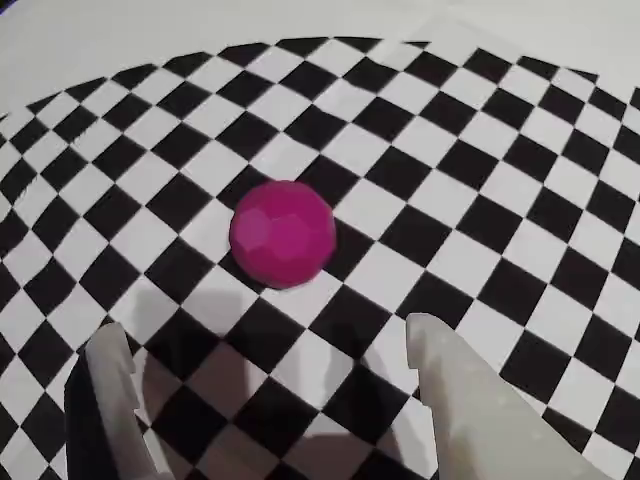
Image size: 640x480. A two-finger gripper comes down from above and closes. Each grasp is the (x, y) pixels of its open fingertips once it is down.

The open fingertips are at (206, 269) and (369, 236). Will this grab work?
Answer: Yes

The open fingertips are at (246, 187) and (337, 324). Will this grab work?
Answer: Yes

